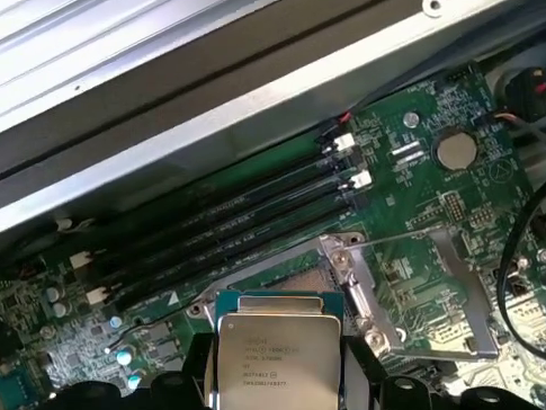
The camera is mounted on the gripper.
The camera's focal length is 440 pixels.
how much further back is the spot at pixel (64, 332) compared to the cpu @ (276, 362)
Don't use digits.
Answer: Ten centimetres.
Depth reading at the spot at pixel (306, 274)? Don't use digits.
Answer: Twenty-four centimetres.
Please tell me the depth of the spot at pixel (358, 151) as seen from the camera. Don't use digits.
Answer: Twenty-two centimetres.
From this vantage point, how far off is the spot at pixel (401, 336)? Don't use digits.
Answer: Twenty-four centimetres.
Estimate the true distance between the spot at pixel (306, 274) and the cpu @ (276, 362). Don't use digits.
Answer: Ten centimetres.
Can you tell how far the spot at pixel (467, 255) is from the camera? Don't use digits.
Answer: Twenty-four centimetres.
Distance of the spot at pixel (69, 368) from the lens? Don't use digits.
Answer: Twenty-four centimetres.
